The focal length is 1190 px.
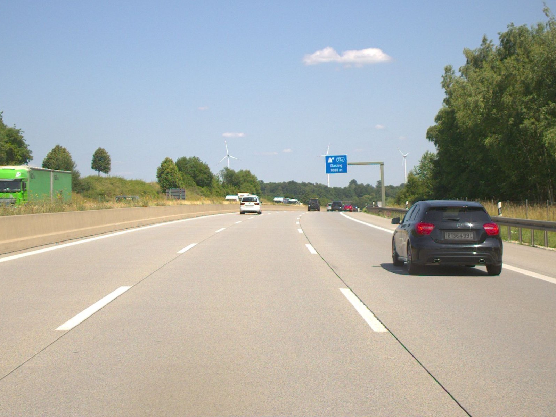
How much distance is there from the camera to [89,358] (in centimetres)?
1092

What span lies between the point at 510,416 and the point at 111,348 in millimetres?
4653

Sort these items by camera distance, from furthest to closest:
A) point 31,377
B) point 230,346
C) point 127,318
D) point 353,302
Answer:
point 353,302 → point 127,318 → point 230,346 → point 31,377

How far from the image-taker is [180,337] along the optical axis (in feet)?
40.8

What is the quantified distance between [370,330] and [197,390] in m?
4.41

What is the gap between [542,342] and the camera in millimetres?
12566

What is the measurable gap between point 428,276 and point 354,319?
6989mm

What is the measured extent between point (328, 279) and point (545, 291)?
3.98 meters

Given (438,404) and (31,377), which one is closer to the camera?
(438,404)

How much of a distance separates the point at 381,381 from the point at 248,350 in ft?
6.78

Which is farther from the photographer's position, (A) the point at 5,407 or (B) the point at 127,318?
(B) the point at 127,318

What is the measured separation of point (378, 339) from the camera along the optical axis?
12552 mm

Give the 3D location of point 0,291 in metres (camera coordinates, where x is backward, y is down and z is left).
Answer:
(-18.06, 1.25, 4.23)

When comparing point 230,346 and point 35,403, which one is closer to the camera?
point 35,403

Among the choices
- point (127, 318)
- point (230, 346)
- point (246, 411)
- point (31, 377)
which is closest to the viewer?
point (246, 411)

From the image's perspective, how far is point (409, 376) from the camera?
10091mm

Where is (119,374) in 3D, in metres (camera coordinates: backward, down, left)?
(-9.87, 1.37, 1.32)

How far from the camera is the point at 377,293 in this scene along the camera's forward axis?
18.3 meters

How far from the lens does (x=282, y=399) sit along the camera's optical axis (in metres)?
8.88

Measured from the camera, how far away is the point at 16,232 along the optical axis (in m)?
30.0

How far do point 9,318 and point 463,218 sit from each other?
379 inches

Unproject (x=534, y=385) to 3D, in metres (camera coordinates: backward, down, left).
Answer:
(-9.70, 1.43, -2.09)

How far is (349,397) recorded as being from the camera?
9.00m
